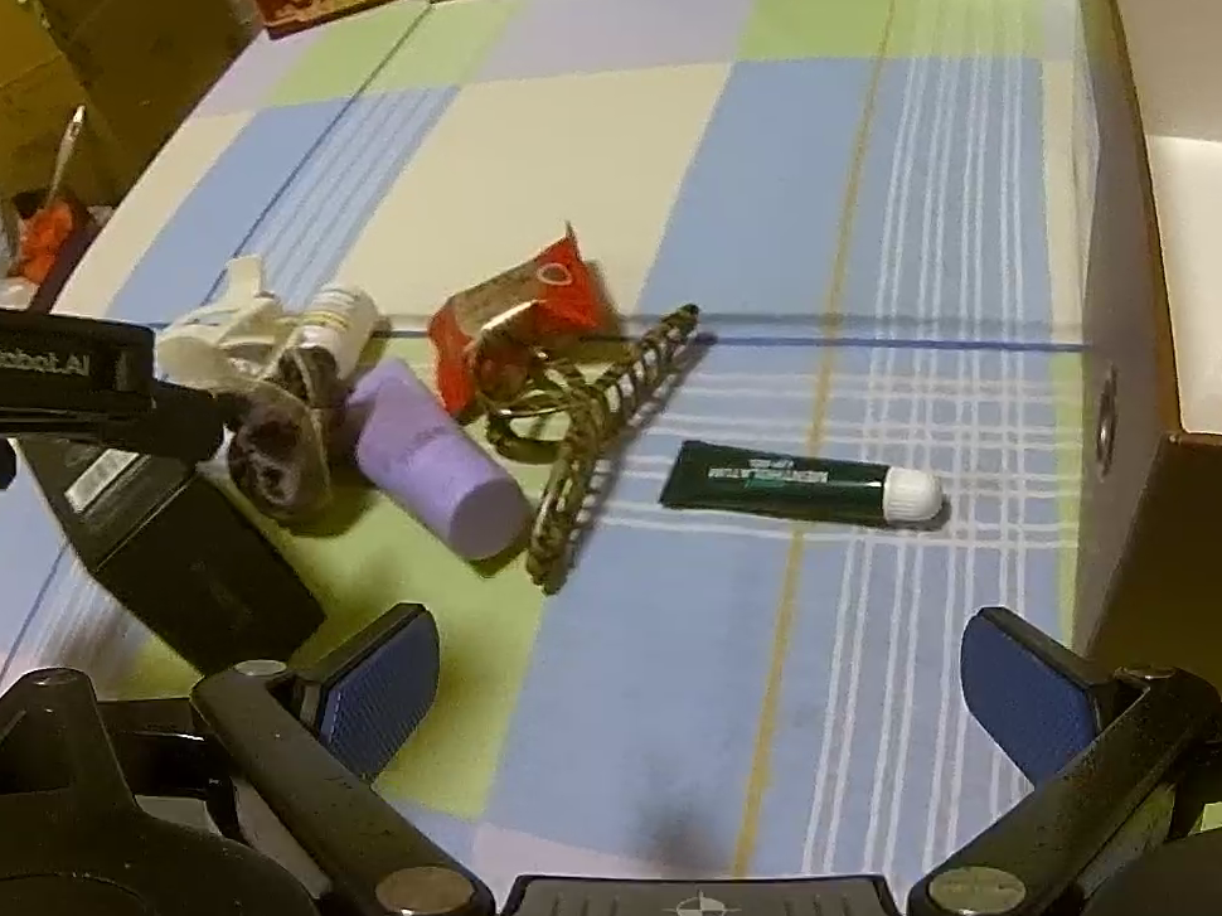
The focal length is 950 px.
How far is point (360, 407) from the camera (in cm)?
31.2
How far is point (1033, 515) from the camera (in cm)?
25.3
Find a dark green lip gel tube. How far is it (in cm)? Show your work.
Position in the image: (712, 479)
Edges: (670, 473), (943, 498)
Size in pixels = √((943 − 670)² + (498 − 473)²) = 274 px
Physical size ≈ 8.1 cm
Distance from the camera = focal length × physical size / size in pixels = 950 × 8.1 / 274 = 28.1 cm
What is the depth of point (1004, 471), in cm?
26.5
